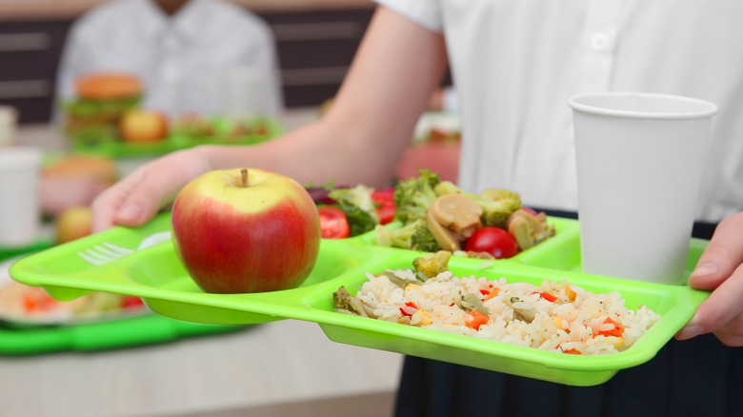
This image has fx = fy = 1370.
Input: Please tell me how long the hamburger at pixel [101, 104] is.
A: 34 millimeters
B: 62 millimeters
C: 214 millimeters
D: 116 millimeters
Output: D
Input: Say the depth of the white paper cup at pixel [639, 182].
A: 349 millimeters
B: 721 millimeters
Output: B
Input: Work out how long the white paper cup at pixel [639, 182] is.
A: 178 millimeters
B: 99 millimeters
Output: B
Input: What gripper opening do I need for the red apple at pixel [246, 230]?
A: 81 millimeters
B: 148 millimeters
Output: A
